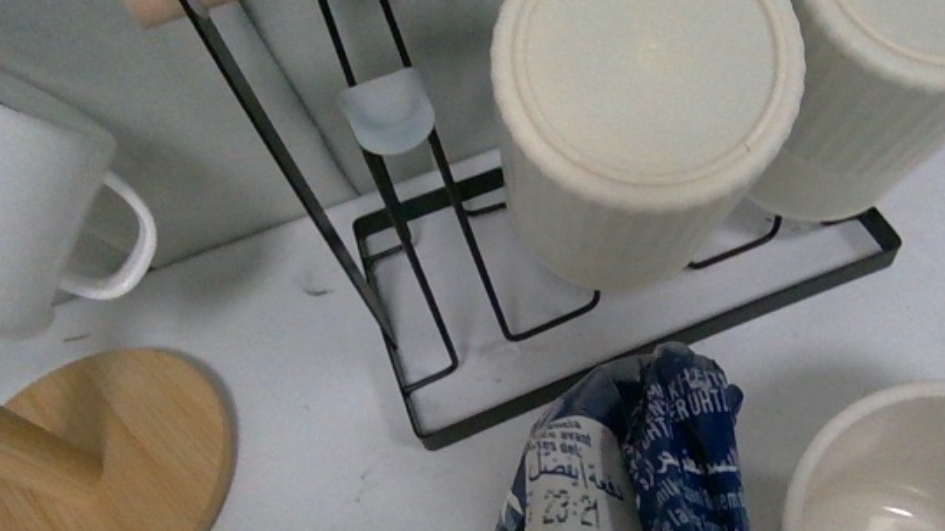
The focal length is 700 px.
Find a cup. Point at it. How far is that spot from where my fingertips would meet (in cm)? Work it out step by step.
Where the fingertips would meet: pixel (608, 490), depth: about 10.2 cm
Cup: pixel (649, 51), depth: about 16.2 cm
Ahead = object depth - fingertip depth = 16.2 - 10.2 = 6.0 cm
Right of the fingertips: about 1.5 cm
Down from the fingertips: about -8.9 cm
Straight-line distance = sqrt(ahead^2 + right^2 + down^2) = sqrt(6.0^2 + 1.5^2 + (-8.9)^2) = 10.8 cm
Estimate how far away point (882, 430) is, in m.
0.202
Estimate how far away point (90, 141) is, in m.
0.205
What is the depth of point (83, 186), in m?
0.209
